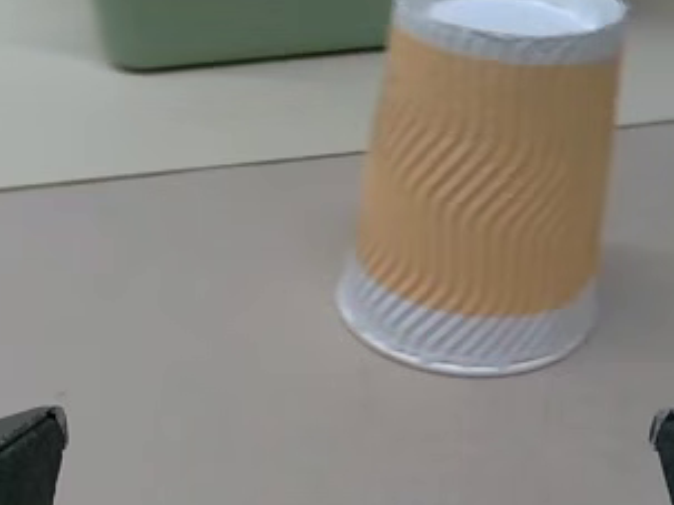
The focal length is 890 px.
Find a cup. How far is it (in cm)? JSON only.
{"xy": [470, 274], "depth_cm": 21.7}
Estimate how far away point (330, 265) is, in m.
0.27
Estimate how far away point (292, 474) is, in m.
0.20
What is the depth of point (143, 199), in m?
0.30
